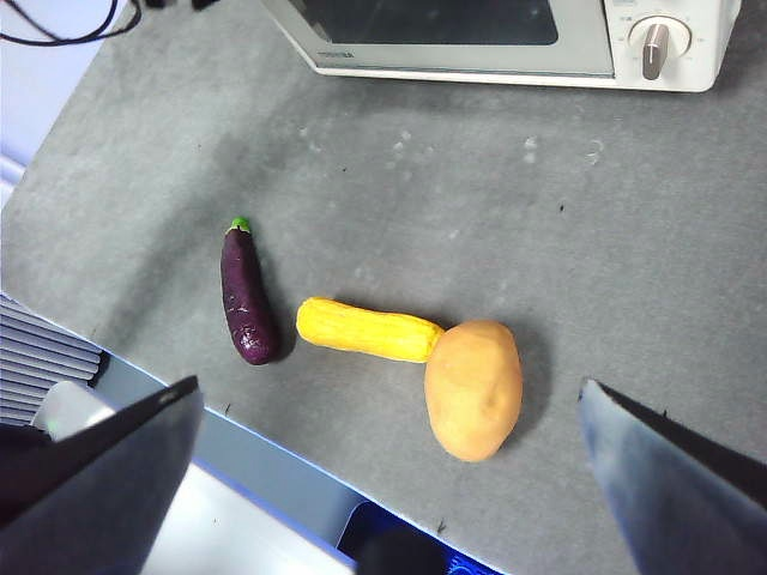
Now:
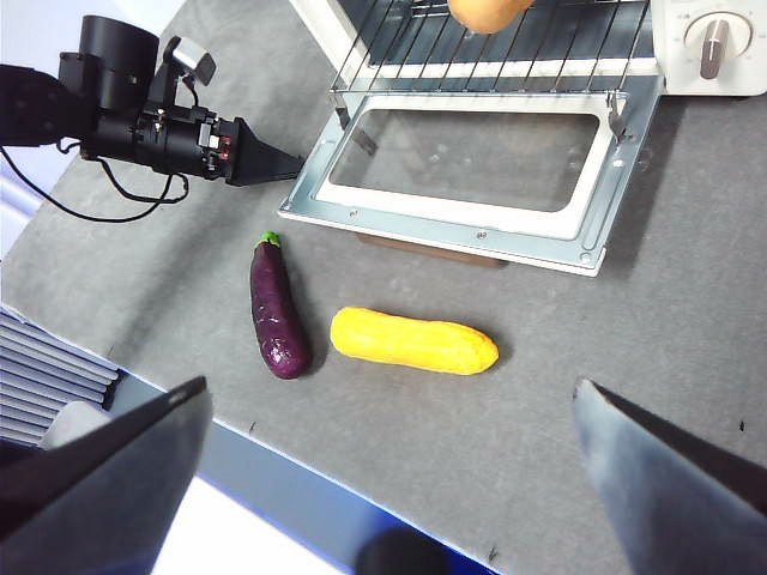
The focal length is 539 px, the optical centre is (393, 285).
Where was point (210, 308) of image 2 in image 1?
[185, 292]
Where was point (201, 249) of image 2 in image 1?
[176, 233]
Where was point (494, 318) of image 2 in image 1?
[448, 308]
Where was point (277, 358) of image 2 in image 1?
[247, 347]
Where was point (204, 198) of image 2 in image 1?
[176, 179]
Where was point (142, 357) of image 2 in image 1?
[123, 339]
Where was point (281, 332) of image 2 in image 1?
[250, 321]
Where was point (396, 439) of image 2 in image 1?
[358, 421]
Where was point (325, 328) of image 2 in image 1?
[293, 316]
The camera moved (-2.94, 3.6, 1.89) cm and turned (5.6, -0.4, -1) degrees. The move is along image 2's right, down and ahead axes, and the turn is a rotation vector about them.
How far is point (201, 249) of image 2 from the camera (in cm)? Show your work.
Match in image 1: (176, 233)
Lens distortion: small
Without the rotation = (176, 233) rotated by (-5.6, 0.4, 1) degrees = (182, 282)
Disparity in y = 282 - 249 = 33 px
Pixels from centre = 282 - 285 = -3 px
Depth = (focal length · move down - pixels from centre · move ahead) / disparity = (539 · 3.6 - (-3) · 1.89) / 33 = (1940.4 - (-5.67)) / 33 = 1946.07 / 33 = 59.0 cm
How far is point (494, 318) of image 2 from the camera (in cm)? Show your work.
Match in image 1: (448, 308)
Lens distortion: small
Without the rotation = (448, 308) rotated by (-5.6, 0.4, 1) degrees = (451, 362)
Disparity in y = 362 - 318 = 44 px
Pixels from centre = 362 - 285 = 77 px
Depth = (focal length · move down - pixels from centre · move ahead) / disparity = (539 · 3.6 - 77 · 1.89) / 44 = (1940.4 - 145.53) / 44 = 1794.87 / 44 = 40.8 cm
